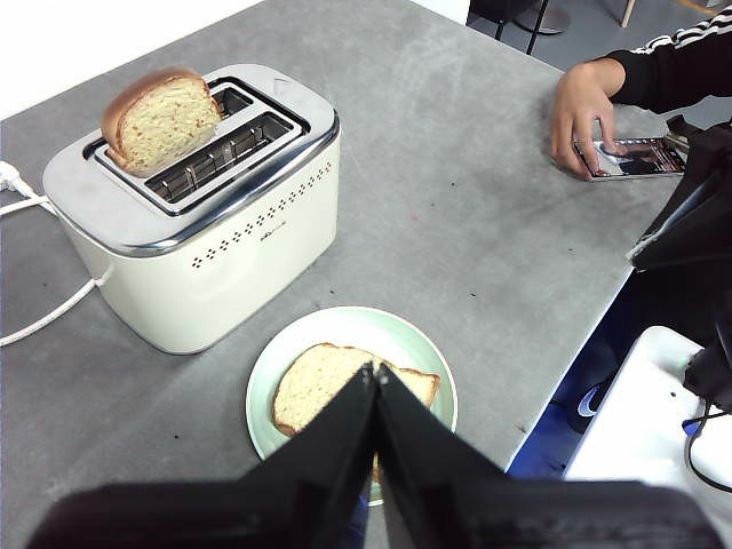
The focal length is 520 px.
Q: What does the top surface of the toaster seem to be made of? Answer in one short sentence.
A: It seems to be made of shiny metal.
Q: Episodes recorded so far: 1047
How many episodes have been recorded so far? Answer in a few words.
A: 1047 episodes
Q: Which has the lower depth value, the surface at x=50, y=22 or the surface at x=551, y=343? Return JSON.
A: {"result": "surface at x=551, y=343"}
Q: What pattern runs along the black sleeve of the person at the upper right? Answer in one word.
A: Stripes
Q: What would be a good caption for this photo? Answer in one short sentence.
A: A robot gripper hovers over a plate of bread beside a cream-coloured toaster.
Q: Does the surface at x=109, y=229 or the surface at x=496, y=221 sit farther from the camera? Return JSON.
A: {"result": "surface at x=496, y=221"}
